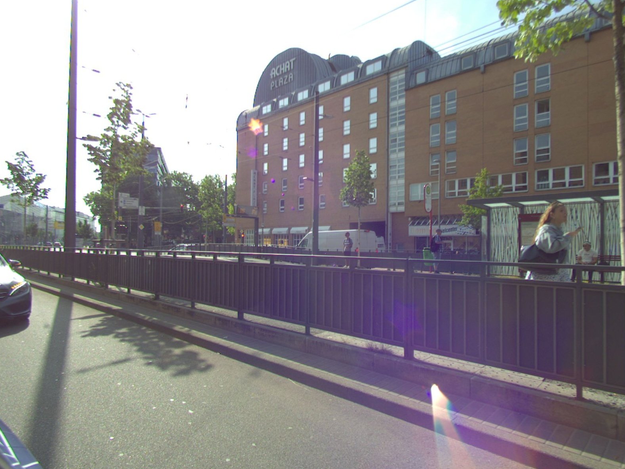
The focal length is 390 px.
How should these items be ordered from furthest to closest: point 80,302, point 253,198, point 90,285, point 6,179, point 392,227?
point 253,198 > point 392,227 > point 6,179 > point 90,285 > point 80,302

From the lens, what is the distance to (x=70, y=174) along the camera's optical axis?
1329cm

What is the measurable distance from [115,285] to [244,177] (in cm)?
5335

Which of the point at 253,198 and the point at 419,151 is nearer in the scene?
the point at 419,151

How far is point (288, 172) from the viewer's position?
53589 millimetres

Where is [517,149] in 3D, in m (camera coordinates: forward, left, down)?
(34.97, -18.13, -7.29)

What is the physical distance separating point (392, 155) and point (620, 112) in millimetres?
39870

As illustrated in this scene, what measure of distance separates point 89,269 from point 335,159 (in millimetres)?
39288

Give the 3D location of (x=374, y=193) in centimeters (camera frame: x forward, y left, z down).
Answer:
(1844, -289, -188)

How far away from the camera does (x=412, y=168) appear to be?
4004cm

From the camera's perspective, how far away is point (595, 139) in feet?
95.8

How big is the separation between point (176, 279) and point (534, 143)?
3341cm

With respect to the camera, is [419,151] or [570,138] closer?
[570,138]

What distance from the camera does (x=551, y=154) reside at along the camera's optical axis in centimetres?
3123

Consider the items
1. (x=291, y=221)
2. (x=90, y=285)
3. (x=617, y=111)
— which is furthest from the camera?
(x=291, y=221)

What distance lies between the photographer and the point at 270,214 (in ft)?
185

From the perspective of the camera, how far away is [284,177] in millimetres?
54295

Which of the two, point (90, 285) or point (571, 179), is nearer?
point (90, 285)

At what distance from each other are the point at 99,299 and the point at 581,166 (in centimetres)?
3323

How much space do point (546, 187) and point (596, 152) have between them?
5926 mm

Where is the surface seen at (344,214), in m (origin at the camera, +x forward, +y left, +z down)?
(46.35, -3.81, -2.24)

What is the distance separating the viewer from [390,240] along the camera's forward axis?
42340 mm

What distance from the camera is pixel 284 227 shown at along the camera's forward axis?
53.9 metres
